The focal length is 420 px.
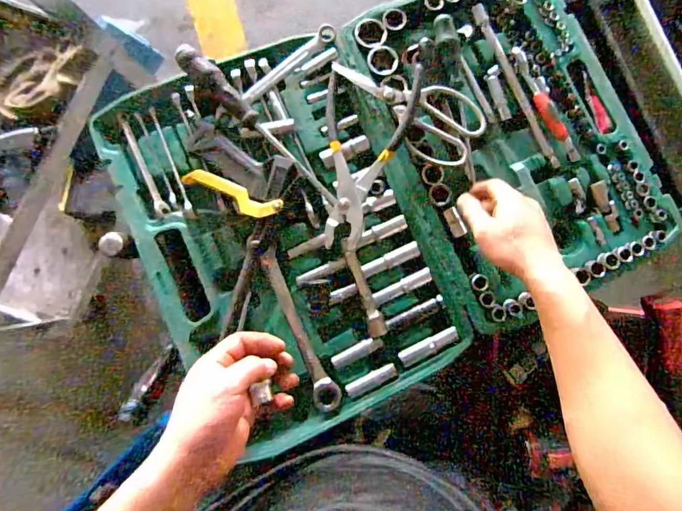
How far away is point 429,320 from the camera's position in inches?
20.66

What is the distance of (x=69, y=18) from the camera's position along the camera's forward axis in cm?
85.2

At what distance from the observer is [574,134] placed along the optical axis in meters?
0.514

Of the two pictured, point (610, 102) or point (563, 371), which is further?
point (610, 102)

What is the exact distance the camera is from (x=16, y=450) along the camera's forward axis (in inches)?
51.57

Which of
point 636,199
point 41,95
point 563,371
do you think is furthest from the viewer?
point 41,95

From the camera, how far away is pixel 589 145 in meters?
0.513

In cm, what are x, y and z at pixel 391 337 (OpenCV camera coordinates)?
(6.6, 9.8, 52.6)

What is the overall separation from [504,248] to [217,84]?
14.92 inches

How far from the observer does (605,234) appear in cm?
51.2

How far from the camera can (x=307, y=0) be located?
138.4 centimetres

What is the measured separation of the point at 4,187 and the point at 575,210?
1053mm

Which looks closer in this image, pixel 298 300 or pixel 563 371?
pixel 563 371

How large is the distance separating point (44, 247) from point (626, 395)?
137.4cm

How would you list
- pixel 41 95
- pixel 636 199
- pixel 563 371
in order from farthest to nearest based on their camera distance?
pixel 41 95 → pixel 636 199 → pixel 563 371

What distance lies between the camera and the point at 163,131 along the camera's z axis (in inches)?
21.63

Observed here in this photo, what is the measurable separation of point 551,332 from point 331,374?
0.260 m

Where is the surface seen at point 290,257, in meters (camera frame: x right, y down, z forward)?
(-0.056, -0.001, 0.529)

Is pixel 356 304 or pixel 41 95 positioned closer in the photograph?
pixel 356 304

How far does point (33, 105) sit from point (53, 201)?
0.398m

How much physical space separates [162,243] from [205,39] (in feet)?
3.622

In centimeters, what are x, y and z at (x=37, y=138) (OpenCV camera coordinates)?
(-59.2, -24.0, 91.6)

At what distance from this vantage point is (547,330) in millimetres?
392
